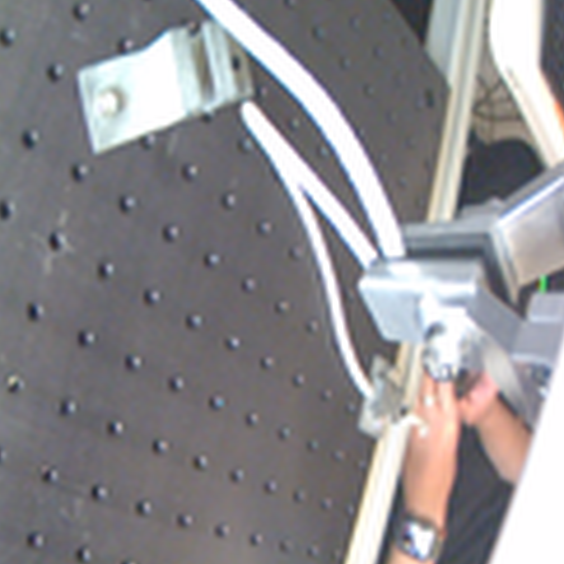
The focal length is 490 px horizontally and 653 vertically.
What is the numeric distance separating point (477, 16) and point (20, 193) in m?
0.41

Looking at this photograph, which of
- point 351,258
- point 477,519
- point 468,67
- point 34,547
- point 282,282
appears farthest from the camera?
point 477,519

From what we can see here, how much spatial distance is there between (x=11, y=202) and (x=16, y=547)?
0.376ft

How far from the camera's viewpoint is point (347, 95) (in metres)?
0.30

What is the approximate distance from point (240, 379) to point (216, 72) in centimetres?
12.0

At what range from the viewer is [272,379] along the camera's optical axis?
10.74 inches

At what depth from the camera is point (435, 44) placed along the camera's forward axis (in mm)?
429

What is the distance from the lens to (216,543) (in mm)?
254

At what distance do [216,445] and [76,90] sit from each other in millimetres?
150

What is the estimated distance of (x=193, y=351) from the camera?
241 mm

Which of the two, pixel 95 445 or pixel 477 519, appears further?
pixel 477 519

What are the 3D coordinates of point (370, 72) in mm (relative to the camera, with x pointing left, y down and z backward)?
(-59, -105, -313)

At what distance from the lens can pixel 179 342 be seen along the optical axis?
0.776ft

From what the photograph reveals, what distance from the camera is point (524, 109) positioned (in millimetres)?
539

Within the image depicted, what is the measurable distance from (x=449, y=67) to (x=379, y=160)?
5.84 inches

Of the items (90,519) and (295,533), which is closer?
(90,519)

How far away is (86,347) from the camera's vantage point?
21.0cm

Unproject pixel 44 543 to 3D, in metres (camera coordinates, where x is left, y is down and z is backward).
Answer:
(0.109, 0.090, -0.195)

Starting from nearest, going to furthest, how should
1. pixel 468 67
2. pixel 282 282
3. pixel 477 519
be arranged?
pixel 282 282, pixel 468 67, pixel 477 519

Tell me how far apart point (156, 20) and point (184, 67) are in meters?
0.04

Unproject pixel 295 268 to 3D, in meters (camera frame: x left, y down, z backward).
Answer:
(-0.008, -0.006, -0.280)

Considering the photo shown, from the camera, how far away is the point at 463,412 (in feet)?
1.73

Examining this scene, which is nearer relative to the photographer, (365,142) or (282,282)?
(282,282)
